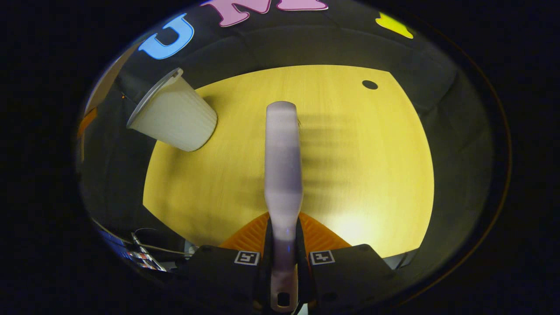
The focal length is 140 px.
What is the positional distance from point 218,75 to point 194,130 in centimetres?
34.9

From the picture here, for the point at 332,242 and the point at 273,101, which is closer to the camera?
the point at 332,242

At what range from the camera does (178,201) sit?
1.026 feet

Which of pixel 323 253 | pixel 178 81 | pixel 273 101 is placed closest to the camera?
pixel 323 253

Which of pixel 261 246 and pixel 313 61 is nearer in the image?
pixel 261 246

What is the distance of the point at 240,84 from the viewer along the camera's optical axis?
16.18 inches

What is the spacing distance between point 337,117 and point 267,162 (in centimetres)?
24.8

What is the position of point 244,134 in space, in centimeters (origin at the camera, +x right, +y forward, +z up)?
(-8.8, 32.7, 7.2)

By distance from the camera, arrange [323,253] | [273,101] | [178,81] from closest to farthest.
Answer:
[323,253] < [178,81] < [273,101]

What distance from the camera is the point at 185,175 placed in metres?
0.335

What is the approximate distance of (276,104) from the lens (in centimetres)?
13.2

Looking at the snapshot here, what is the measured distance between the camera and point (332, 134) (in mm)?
276

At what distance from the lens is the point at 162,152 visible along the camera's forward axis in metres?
0.416

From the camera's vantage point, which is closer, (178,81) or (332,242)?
(332,242)

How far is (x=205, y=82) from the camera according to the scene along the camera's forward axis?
0.466 m

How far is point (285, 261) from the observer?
0.090 meters

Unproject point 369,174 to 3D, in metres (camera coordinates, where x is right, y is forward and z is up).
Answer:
(0.172, 0.229, -0.030)

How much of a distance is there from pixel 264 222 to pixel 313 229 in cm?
4.6

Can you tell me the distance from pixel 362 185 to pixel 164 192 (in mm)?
570

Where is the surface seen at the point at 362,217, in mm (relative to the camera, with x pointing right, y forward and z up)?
(149, 205, -118)

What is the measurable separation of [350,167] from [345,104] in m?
0.178

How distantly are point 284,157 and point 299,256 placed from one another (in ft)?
0.282

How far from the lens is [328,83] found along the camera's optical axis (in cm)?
32.1
